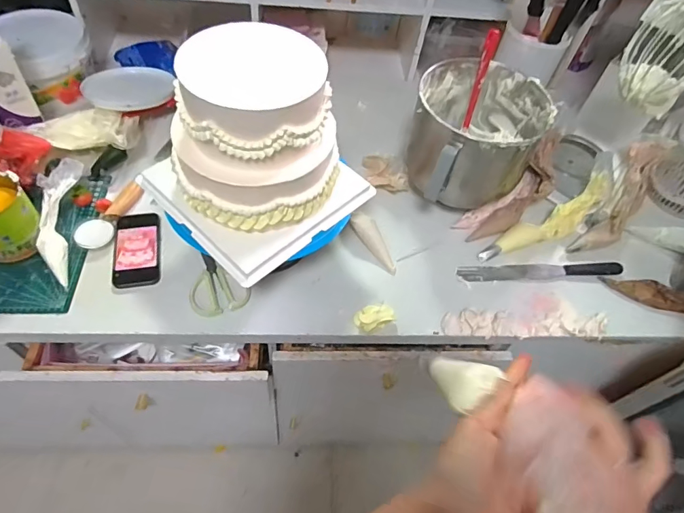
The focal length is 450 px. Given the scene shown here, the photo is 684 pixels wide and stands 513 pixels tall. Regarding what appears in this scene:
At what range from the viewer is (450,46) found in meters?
1.073

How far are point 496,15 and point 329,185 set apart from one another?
0.717 meters

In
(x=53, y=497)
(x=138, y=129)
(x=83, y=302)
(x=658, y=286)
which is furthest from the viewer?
(x=53, y=497)

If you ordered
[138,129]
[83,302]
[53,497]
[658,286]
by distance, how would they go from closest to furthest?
[83,302] < [658,286] < [138,129] < [53,497]

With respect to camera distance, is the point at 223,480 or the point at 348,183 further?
the point at 223,480

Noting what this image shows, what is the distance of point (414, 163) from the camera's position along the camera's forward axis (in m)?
0.842

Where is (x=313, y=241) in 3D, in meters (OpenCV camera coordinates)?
(-0.043, -0.022, 0.669)

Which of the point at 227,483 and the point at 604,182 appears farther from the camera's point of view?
the point at 227,483

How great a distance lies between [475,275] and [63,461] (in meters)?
1.366

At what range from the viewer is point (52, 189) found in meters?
0.747

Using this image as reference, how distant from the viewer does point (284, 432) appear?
4.427 feet

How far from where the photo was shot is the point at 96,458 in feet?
4.497

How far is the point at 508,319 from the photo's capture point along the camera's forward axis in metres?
0.755

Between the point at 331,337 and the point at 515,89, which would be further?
the point at 515,89

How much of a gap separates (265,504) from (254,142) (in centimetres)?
120.9

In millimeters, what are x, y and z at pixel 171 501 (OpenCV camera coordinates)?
(-524, 751, 1361)

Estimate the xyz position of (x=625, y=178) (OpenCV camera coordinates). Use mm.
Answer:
(575, -158, 925)

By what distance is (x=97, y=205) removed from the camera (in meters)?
0.821

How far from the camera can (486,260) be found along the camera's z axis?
0.828 meters

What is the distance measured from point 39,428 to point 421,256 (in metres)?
1.318

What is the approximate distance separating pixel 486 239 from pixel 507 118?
24.1cm

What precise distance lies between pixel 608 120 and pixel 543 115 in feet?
0.952

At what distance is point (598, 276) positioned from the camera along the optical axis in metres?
0.842
